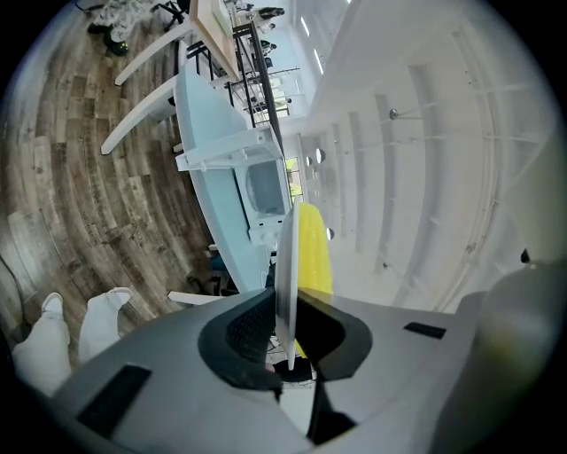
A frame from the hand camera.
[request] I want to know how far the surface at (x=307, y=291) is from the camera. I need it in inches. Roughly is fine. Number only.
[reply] 4
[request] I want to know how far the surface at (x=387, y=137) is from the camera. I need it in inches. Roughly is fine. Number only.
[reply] 99
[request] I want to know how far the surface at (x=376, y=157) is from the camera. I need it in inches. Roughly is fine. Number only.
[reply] 126
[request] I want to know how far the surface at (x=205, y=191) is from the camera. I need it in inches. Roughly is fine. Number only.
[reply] 16
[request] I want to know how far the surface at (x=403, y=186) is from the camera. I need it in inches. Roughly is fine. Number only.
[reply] 98
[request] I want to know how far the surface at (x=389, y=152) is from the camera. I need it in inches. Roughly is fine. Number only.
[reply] 104
